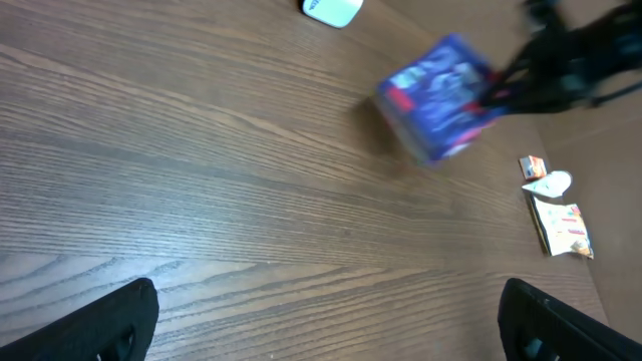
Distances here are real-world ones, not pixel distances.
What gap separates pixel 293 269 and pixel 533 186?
0.650 metres

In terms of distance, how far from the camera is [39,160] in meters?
0.241

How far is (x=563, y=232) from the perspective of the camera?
2.292 ft

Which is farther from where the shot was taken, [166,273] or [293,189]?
[293,189]

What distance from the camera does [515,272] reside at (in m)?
0.583

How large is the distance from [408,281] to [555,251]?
46.1 centimetres

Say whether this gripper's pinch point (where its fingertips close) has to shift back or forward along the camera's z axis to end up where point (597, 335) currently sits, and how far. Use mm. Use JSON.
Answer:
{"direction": "back", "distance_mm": 34}

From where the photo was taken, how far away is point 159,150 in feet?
0.965

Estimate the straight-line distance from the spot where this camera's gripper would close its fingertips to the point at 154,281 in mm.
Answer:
215

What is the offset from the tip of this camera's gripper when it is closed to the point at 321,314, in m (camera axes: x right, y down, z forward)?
(0.000, 0.103, 0.238)

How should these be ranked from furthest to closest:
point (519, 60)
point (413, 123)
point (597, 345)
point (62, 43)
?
point (413, 123)
point (519, 60)
point (62, 43)
point (597, 345)

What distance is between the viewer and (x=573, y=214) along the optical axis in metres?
0.724

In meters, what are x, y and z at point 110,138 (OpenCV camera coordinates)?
(-0.179, -0.036, 0.274)

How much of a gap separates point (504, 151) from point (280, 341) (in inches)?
26.13

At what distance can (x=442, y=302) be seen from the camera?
17.54 inches

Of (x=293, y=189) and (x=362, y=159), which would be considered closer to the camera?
(x=293, y=189)

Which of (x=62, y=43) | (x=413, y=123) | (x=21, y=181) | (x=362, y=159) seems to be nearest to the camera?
(x=21, y=181)

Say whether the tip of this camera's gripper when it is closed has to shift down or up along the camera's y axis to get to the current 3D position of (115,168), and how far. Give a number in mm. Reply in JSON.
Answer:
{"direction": "up", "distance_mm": 44}

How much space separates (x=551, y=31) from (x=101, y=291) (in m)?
0.456

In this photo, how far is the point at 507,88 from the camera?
0.359m

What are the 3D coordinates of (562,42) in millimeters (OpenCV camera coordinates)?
(227, -131, 305)

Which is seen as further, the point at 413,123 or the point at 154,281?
the point at 413,123

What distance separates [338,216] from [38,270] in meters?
0.273

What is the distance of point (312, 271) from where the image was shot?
34.4 centimetres

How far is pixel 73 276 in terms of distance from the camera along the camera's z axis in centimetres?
23.0

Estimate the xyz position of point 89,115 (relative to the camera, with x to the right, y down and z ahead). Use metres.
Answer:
(-0.195, -0.055, 0.270)

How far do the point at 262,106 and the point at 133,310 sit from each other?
31.9 centimetres
